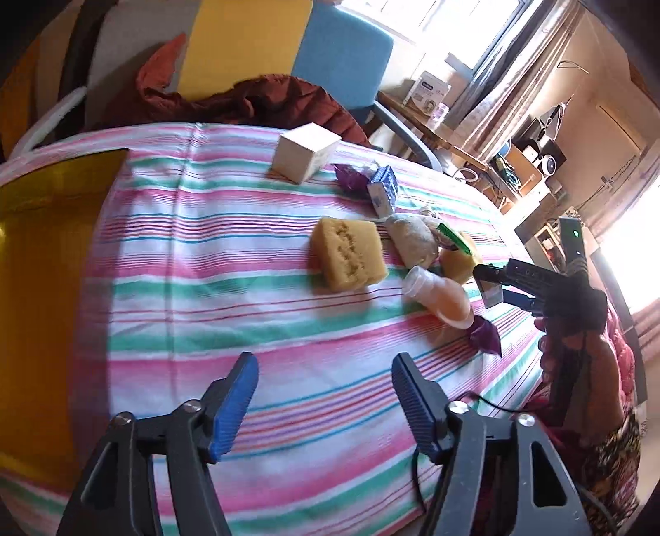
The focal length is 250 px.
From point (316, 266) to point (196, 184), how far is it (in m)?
0.167

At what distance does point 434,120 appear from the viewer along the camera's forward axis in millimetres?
1062

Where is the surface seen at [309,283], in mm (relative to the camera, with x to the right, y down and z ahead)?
(-13, -4, 227)

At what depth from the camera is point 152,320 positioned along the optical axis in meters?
0.155

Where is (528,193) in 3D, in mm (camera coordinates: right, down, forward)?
(1792, -827, 1571)

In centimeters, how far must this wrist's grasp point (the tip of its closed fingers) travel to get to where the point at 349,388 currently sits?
7.3

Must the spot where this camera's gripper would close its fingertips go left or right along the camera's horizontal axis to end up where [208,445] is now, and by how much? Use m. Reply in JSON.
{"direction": "left", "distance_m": 0.034}

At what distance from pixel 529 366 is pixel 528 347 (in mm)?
40

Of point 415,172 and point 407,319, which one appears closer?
point 407,319

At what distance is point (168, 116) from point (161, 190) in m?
0.408

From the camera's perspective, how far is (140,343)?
0.143 m

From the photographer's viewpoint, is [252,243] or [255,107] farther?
[255,107]

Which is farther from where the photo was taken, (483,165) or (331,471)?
(483,165)

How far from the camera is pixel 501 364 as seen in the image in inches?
10.82

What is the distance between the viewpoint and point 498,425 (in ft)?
0.203

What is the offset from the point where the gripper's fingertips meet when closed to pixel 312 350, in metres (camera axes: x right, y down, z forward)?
(-0.008, 0.013, 0.062)

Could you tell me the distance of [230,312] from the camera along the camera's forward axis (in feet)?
0.603

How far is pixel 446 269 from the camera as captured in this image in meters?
0.321

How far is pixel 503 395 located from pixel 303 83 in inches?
27.58

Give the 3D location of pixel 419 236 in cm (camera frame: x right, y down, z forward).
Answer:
(11.3, -6.1, 28.0)

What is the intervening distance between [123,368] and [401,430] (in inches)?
8.61

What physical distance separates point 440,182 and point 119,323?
0.666 meters

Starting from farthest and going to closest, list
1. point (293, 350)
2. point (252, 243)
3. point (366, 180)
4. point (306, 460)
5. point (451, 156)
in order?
point (451, 156) > point (366, 180) > point (252, 243) > point (293, 350) > point (306, 460)

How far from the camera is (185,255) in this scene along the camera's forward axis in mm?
195

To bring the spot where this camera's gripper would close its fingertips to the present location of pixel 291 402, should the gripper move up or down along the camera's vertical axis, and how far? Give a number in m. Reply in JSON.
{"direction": "down", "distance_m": 0.045}

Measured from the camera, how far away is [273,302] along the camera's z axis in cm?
20.2

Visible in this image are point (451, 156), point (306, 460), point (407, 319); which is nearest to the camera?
point (306, 460)
